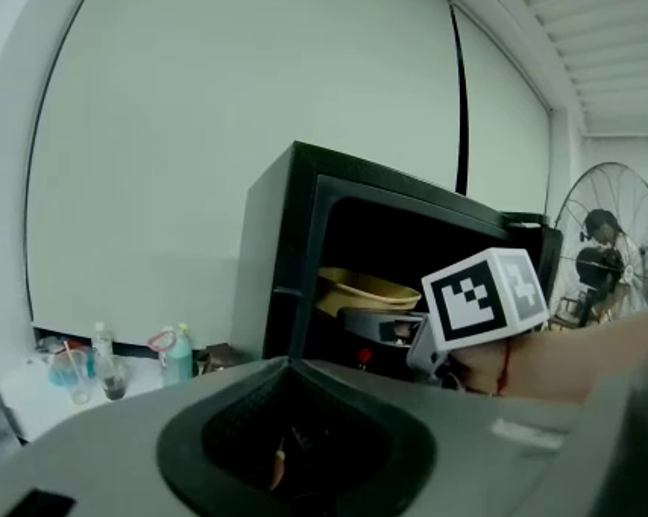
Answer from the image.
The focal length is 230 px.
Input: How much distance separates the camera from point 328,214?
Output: That's 17 cm.
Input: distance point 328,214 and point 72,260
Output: They're about 85 cm apart.
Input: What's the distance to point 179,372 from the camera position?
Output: Roughly 56 cm from the viewpoint.
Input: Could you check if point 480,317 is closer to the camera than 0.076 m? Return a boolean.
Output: False
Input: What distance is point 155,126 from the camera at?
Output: 50 cm, roughly.
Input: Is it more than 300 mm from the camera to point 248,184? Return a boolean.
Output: True
